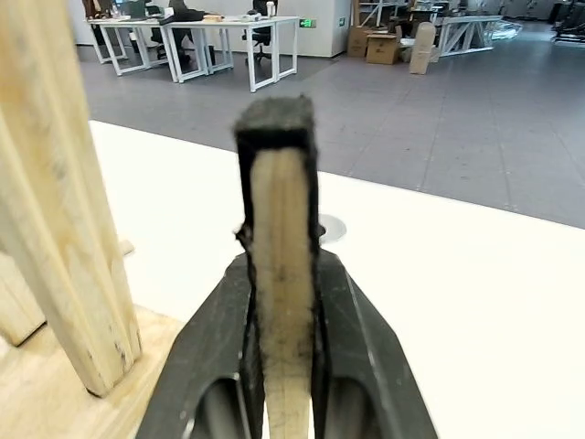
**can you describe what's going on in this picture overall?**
a dark gripper is up close in front of a pale strip with a black covering at its top, over a white tabletop. a pale post stands on the left, and behind the table there's a big room with a grey floor. white-framed desks and some boxes are in the background.

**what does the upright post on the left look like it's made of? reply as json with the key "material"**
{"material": "wood"}

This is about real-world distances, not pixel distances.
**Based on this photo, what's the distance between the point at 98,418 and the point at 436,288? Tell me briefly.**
About 299 millimeters apart.

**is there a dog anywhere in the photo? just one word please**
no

